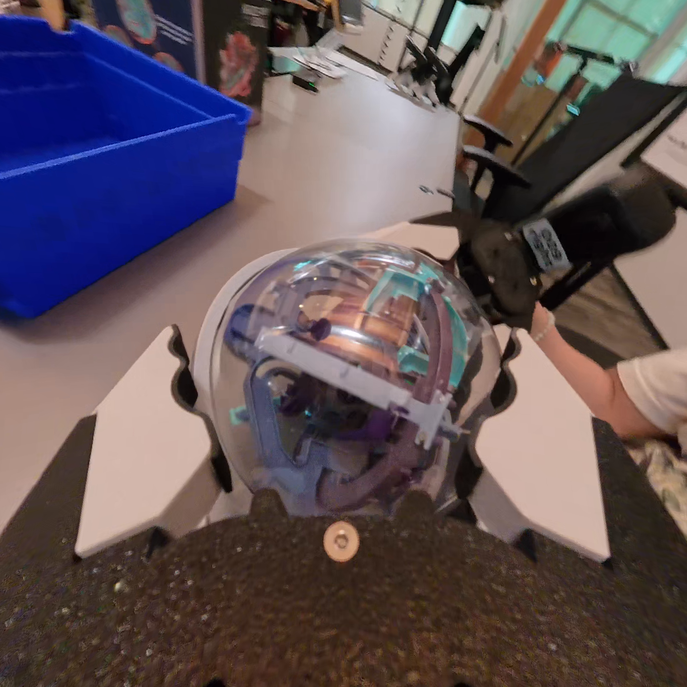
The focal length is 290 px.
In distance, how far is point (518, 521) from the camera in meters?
0.057

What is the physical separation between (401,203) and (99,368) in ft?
1.746

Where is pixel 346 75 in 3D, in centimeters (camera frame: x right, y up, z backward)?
(1.1, 108.9, -117.2)

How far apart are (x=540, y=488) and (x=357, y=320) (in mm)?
80

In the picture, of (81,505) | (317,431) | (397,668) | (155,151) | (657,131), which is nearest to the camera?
(397,668)

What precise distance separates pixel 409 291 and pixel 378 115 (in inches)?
42.78

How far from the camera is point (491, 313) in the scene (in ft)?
0.743

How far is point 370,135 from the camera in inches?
30.19

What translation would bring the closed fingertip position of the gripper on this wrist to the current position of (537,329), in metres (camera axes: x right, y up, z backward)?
(0.212, 0.001, -0.163)

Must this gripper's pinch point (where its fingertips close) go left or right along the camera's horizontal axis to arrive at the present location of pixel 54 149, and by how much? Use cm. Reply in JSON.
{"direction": "left", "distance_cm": 32.9}

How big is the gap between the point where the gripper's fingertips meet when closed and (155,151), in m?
0.215

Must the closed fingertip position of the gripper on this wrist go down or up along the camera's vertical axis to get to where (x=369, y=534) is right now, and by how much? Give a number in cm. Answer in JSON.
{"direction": "down", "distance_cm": 4.8}

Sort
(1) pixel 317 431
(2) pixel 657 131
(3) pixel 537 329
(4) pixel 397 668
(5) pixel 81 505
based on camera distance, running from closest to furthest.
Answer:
(4) pixel 397 668 → (5) pixel 81 505 → (1) pixel 317 431 → (3) pixel 537 329 → (2) pixel 657 131

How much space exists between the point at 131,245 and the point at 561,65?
21.609 feet

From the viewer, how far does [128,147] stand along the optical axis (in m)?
0.204

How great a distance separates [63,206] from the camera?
18.5cm

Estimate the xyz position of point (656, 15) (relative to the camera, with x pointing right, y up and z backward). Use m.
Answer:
(4.066, 4.261, -3.750)

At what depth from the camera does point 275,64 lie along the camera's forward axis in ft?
2.940

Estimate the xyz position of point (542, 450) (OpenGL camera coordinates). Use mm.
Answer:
(48, -26, -70)

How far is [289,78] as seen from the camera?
0.855 meters

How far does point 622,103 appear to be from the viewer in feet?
2.997

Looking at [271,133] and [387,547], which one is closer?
[387,547]

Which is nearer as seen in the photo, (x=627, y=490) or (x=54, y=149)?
(x=627, y=490)

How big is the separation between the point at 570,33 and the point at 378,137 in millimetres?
6519

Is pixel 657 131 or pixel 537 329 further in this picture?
pixel 657 131

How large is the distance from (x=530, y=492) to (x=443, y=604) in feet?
0.104

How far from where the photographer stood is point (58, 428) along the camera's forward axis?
6.93 inches
